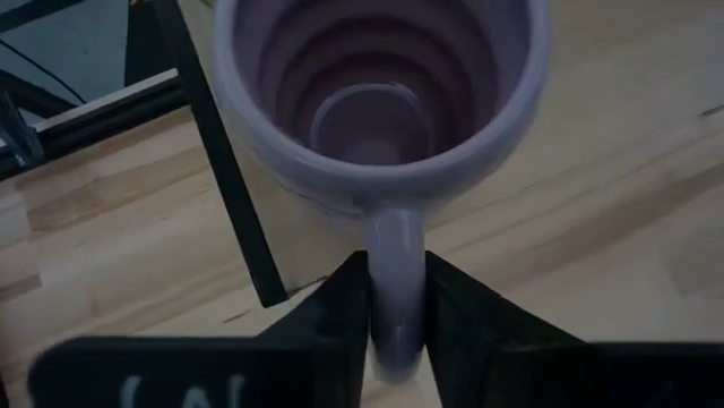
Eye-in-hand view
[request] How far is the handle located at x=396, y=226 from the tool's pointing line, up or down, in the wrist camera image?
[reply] Up: 2.1 centimetres
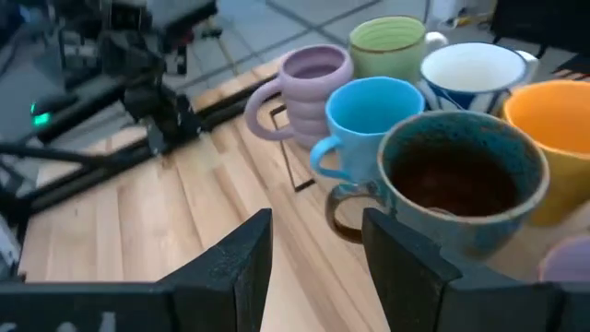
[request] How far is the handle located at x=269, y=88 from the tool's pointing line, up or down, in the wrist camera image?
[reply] Up: 2.1 centimetres
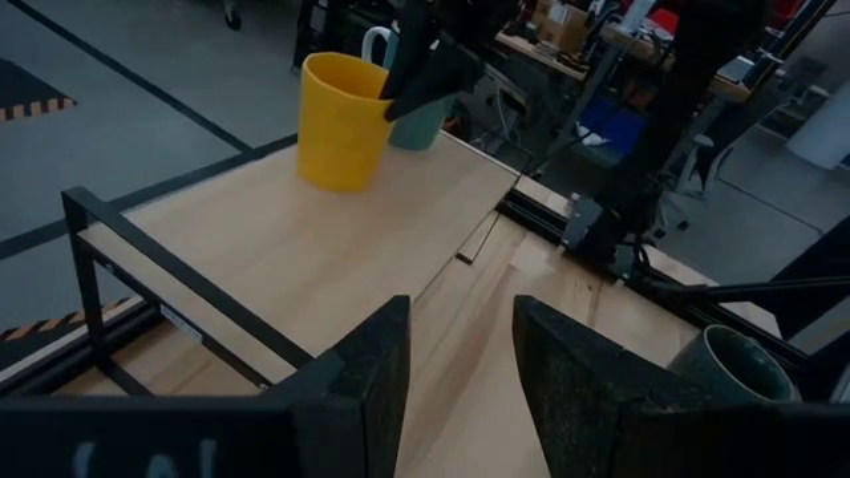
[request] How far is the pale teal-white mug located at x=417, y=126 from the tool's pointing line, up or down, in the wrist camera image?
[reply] Up: 1.4 centimetres
